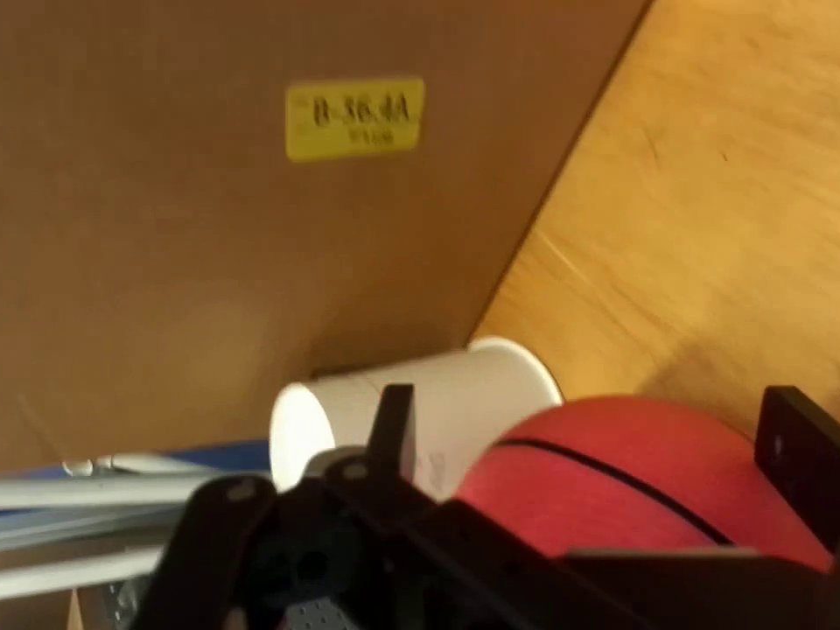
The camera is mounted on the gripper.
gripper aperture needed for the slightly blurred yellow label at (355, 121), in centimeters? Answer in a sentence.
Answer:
The real-world width of the slightly blurred yellow label at (355, 121) is close to 2.6 cm.
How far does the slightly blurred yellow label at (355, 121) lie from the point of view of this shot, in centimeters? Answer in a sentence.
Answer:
The distance from the camera to the slightly blurred yellow label at (355, 121) is 21.0 cm.
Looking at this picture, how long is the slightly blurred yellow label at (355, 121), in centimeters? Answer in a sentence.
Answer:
The object referred to as the slightly blurred yellow label at (355, 121) is roughly 4.8 cm long.
